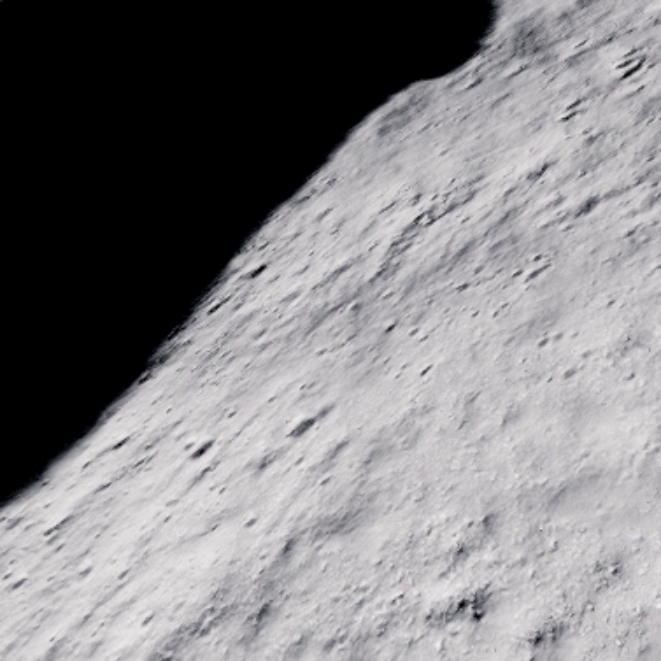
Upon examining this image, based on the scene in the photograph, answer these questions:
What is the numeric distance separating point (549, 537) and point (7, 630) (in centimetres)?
1317

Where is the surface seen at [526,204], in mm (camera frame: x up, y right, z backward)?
(3910, 5842, -17167)

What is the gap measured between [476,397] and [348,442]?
122 inches

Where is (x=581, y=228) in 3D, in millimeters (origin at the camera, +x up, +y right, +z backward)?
(2759, 6464, -15081)

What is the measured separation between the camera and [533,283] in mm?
14357

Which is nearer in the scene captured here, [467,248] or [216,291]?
[467,248]

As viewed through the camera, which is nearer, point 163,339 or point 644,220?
point 644,220

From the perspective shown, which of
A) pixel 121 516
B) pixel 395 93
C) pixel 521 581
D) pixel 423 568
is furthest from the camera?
pixel 395 93

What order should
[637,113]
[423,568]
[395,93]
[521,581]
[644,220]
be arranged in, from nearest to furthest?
[521,581] < [423,568] < [644,220] < [637,113] < [395,93]

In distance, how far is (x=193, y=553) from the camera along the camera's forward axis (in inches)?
528

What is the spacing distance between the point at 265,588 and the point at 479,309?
317 inches

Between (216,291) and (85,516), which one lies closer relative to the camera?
(85,516)

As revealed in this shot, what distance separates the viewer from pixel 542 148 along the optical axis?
19.3 metres

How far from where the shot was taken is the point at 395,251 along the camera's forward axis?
741 inches

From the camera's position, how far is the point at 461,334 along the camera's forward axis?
14222 millimetres

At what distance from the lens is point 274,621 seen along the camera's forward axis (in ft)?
36.3

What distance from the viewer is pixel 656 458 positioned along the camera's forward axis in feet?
32.2

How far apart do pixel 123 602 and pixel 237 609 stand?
3440mm

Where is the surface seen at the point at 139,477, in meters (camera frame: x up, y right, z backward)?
(-4.24, -5.71, -16.82)

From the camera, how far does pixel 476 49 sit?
30846 millimetres

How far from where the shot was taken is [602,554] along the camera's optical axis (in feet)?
30.0

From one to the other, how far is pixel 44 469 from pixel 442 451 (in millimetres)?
14475

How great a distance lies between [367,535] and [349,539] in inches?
15.1
